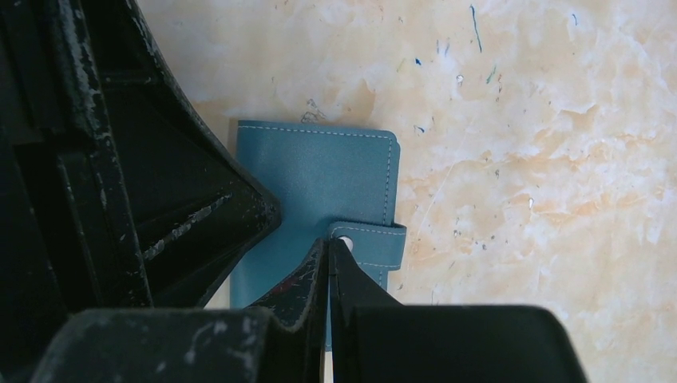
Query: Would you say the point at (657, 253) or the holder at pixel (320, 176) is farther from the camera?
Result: Looks like the point at (657, 253).
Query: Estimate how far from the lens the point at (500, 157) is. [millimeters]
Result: Maybe 196 millimeters.
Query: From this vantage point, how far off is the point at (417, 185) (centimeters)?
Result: That's 18.4 centimeters.
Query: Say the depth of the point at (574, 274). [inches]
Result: Roughly 8.6 inches.
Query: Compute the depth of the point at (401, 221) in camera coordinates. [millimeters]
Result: I'd estimate 184 millimeters.
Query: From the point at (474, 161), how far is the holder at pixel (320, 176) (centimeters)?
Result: 9.1 centimeters
